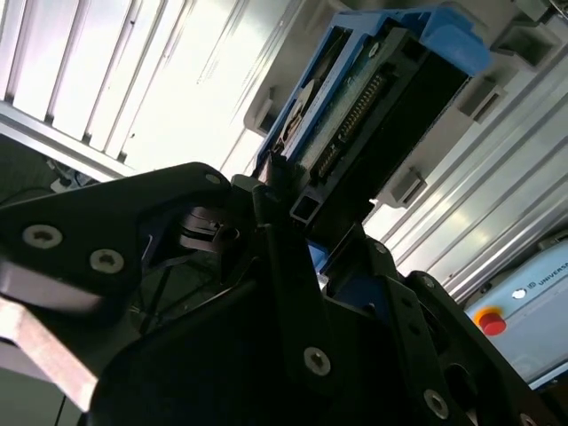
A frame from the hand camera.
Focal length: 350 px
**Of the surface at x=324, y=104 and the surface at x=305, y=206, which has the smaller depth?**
the surface at x=305, y=206

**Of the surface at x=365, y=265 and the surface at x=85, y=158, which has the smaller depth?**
the surface at x=365, y=265

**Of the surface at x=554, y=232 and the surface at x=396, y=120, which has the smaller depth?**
the surface at x=396, y=120

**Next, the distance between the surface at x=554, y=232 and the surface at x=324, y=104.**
about 44.4 centimetres

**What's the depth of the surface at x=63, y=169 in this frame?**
about 128.3 centimetres

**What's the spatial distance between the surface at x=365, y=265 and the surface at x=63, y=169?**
about 144.4 centimetres

